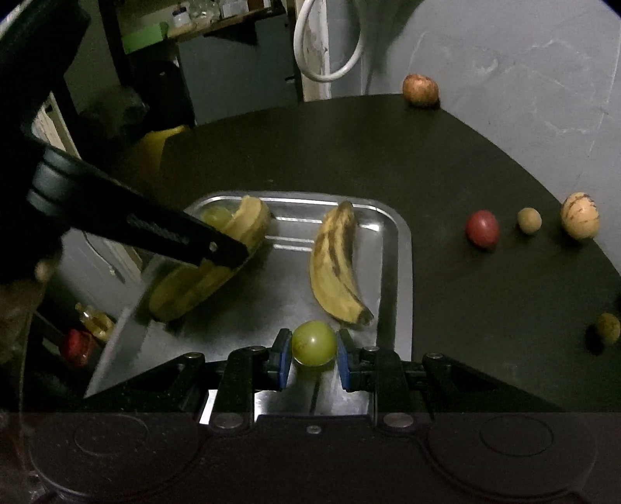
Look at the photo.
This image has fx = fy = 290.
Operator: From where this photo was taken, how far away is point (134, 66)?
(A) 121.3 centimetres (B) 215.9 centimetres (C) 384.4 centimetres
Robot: (A) 121.3 centimetres
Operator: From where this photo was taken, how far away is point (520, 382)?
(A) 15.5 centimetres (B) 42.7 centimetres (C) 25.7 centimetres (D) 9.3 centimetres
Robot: (A) 15.5 centimetres
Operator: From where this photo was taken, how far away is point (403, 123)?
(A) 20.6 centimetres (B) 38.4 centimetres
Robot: (B) 38.4 centimetres
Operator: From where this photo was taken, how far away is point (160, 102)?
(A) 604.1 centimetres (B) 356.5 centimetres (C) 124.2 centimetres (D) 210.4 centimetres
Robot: (C) 124.2 centimetres
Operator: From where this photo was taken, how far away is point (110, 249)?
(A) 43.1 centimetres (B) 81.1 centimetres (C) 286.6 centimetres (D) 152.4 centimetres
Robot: (B) 81.1 centimetres
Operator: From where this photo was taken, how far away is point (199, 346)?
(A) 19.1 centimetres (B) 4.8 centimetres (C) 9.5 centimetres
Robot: (A) 19.1 centimetres
